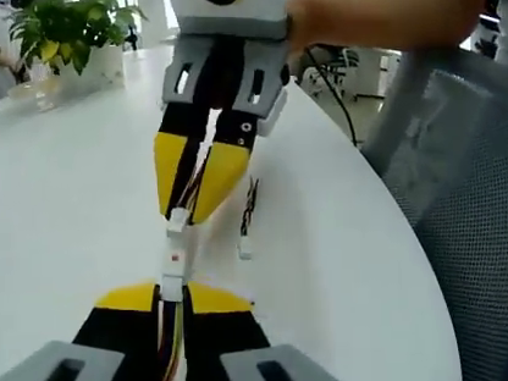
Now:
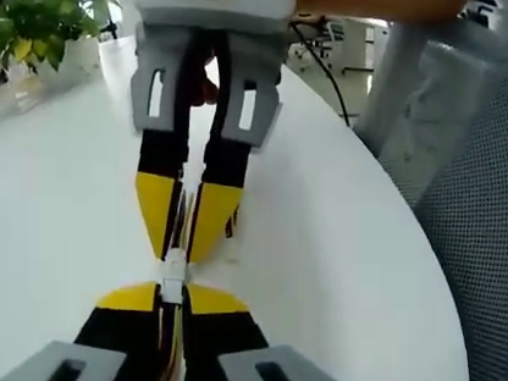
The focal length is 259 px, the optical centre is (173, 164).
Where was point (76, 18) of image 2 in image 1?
[103, 26]
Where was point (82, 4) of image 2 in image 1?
[110, 12]
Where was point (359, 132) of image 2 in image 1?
[365, 152]
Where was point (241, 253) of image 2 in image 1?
[246, 255]
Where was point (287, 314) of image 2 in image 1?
[289, 305]
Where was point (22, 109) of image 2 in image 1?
[41, 108]
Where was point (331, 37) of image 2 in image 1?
[346, 62]
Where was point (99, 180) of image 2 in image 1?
[119, 178]
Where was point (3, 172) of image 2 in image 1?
[22, 165]
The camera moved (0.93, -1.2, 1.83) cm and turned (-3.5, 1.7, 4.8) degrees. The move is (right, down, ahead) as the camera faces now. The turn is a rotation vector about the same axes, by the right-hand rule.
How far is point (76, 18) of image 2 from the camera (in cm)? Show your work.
Match in image 1: (103, 26)
Lens distortion: too large to triangulate
Depth ≈ 54.8 cm
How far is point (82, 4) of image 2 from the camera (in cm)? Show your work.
Match in image 1: (110, 12)
Lens distortion: too large to triangulate
Depth ≈ 54.3 cm
